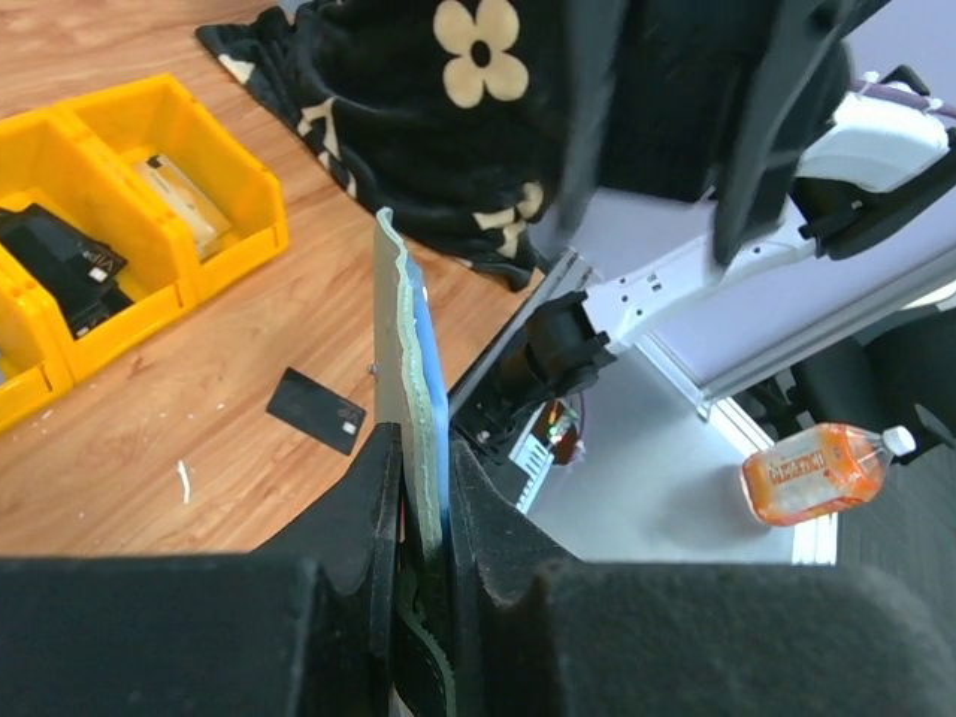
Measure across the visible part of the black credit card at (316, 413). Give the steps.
Real size ~ 4.7 cm
Edge pixels: (306, 434), (330, 390)
Apparent size = sqrt((330 - 306)**2 + (434 - 390)**2) = 50 px
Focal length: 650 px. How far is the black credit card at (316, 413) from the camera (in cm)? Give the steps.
Depth = focal length * real size / apparent size = 650 * 4.7 / 50 = 61.1 cm
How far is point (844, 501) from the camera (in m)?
0.782
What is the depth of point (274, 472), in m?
0.529
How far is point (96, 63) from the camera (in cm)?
63.2
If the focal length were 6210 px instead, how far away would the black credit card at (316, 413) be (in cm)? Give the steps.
Depth = focal length * real size / apparent size = 6210 * 4.7 / 50 = 583.7 cm
